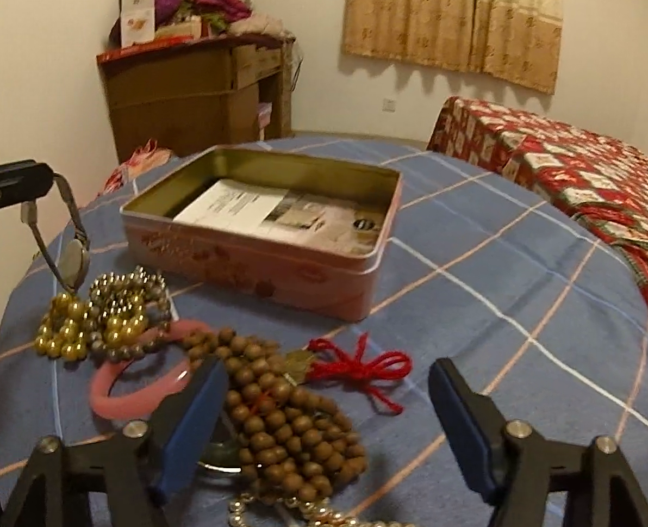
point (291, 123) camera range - 89.3 inches
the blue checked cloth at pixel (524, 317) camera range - 8.1 inches
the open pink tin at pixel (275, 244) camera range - 7.5 inches
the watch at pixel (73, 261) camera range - 6.2 inches
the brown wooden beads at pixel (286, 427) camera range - 4.5 inches
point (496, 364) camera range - 7.0 inches
